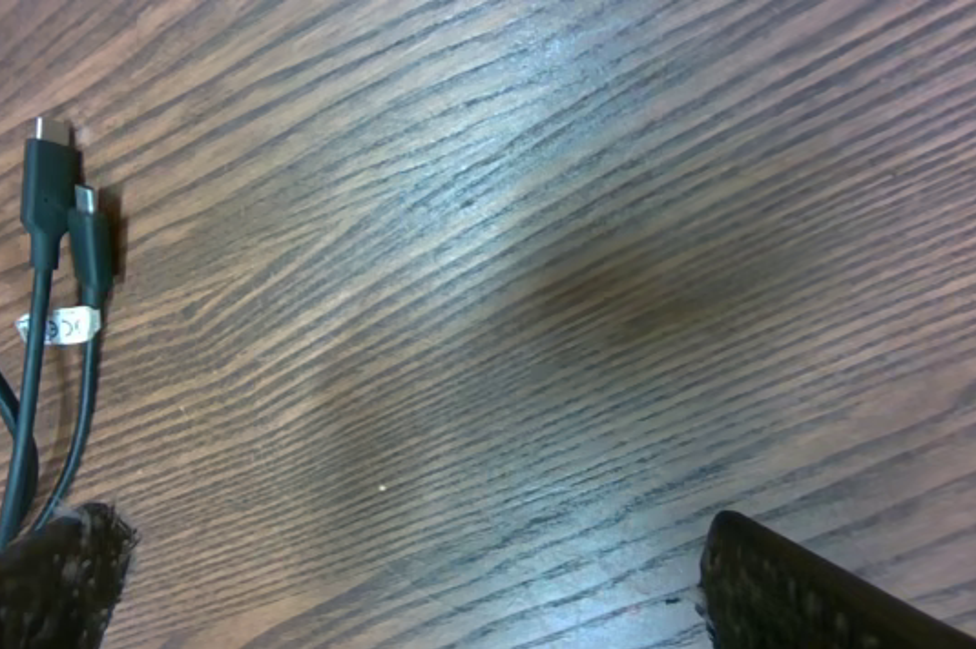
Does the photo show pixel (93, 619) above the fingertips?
no
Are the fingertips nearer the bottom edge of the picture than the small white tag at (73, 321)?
yes
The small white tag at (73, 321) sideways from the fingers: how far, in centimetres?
left 10.2 centimetres
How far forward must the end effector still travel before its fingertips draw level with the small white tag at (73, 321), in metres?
about 0.084 metres
